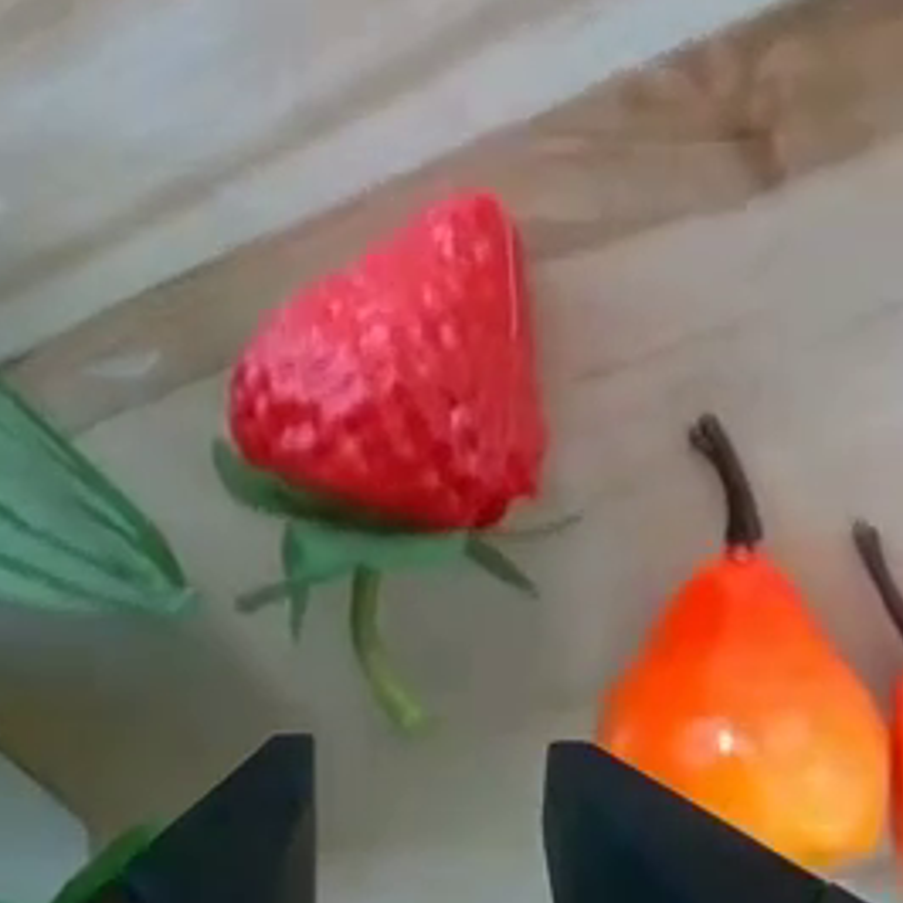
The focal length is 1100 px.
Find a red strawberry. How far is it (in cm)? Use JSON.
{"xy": [385, 388], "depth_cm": 10.4}
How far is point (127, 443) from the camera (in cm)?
14.6
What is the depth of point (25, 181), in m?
0.13
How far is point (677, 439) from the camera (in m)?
0.12
